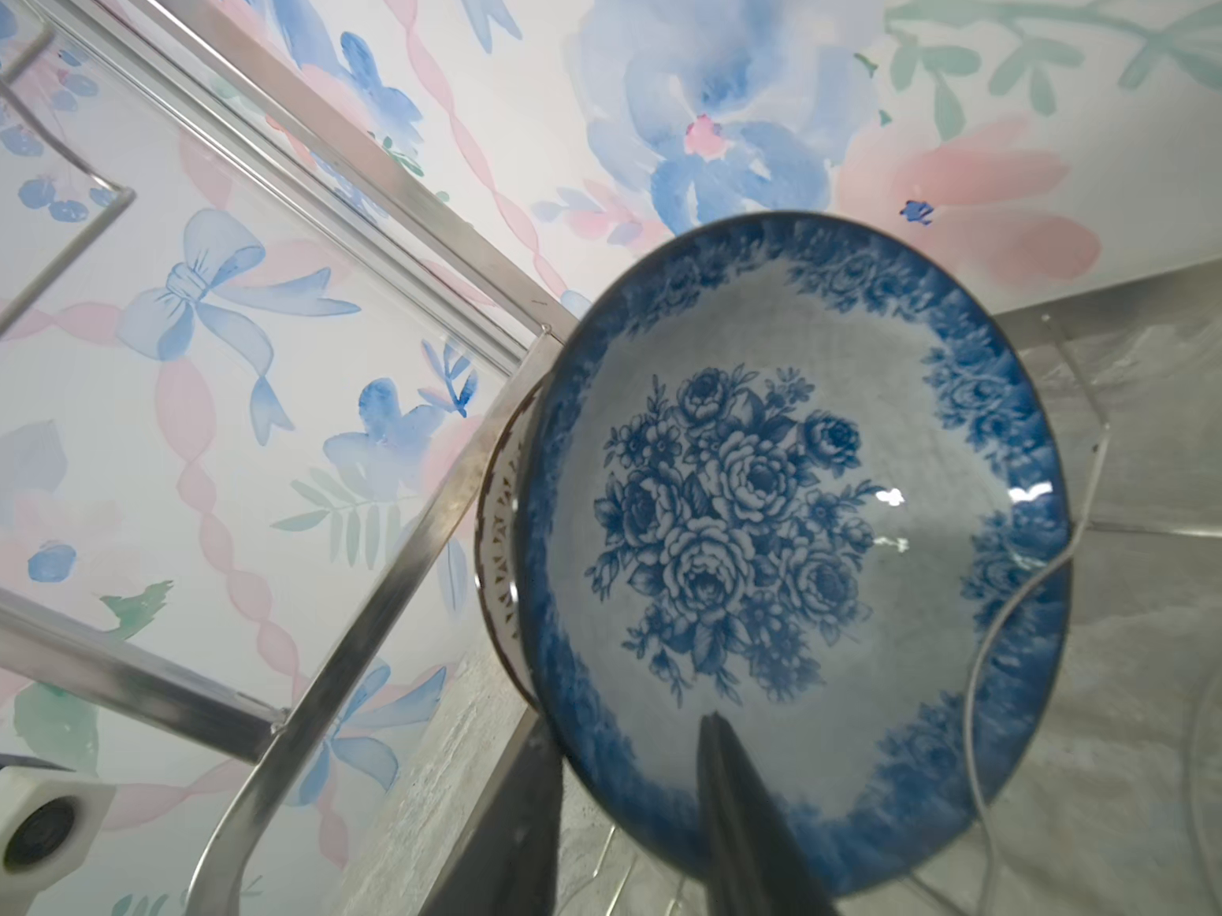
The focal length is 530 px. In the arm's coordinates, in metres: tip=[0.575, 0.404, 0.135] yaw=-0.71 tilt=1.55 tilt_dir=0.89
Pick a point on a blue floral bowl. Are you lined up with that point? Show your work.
Blue floral bowl: at (773, 543)
Spot straight below the gripper: (639, 746)
Error right in the image: about 0.029 m
Error up in the image: about 0.042 m
Image right, in the arm's axes = (cos(yaw), sin(yaw)) = (cos(-0.71), sin(-0.71)) = (0.758, -0.652)
Image up, in the arm's axes = (-sin(yaw), cos(yaw)) = (0.652, 0.758)
Move = error right * image right + error up * image up = 0.029 * (0.758, -0.652) + 0.042 * (0.652, 0.758) = (0.049, 0.013) m
Goal = tip + move = (0.575, 0.404) + (0.049, 0.013) = (0.624, 0.417) m
Distance to move = sqrt(0.049^2 + 0.013^2) = 0.051 m
Lined up (within 0.02 m)? 0.051 >= 0.02, so no
